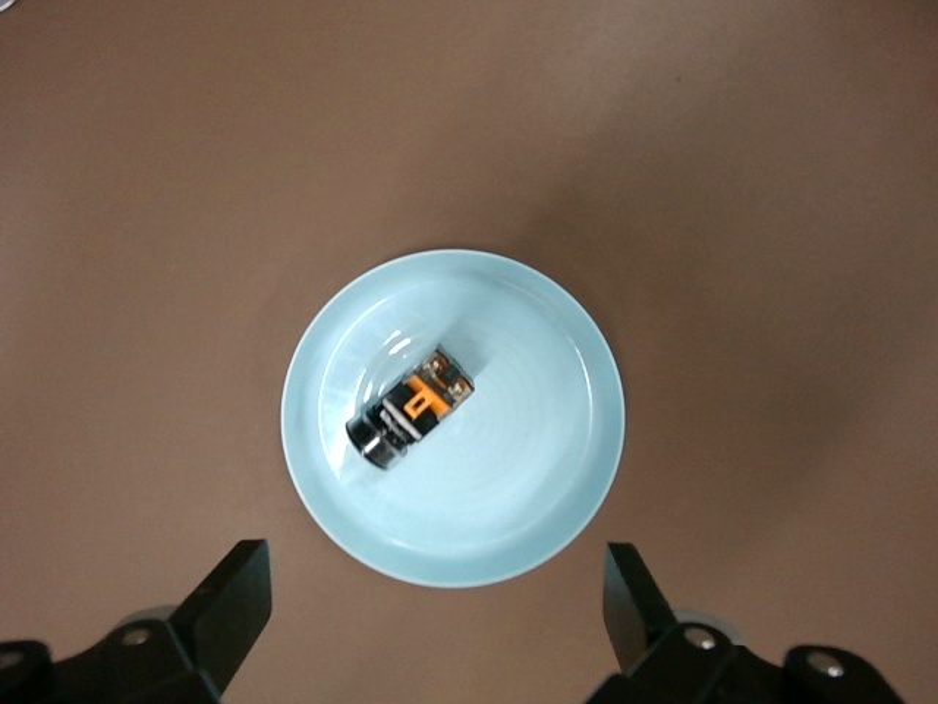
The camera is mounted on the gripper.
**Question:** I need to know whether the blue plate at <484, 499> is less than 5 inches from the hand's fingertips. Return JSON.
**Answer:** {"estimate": false}

